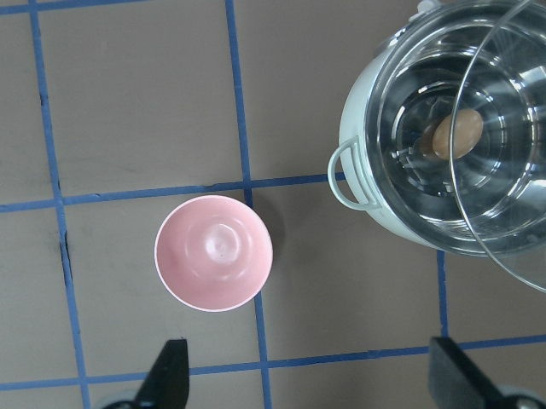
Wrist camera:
how far the egg at 469,123 from gripper fingers
Use centimetres. Tell me briefly.
Around 35.1 cm to the egg at 469,123.
